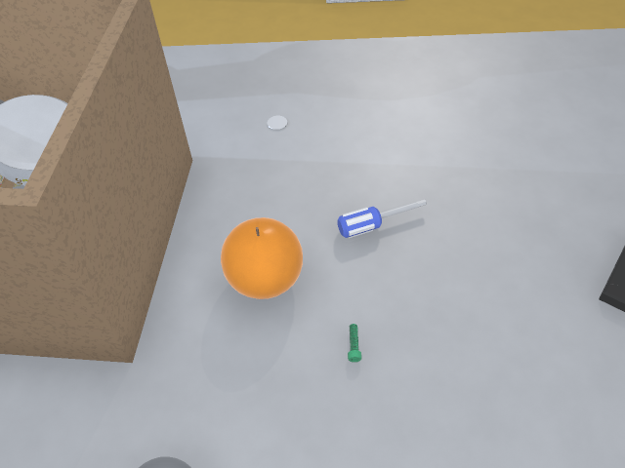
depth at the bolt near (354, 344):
21 inches
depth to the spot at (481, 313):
22 inches
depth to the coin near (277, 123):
29 inches
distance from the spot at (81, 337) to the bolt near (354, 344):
9 inches
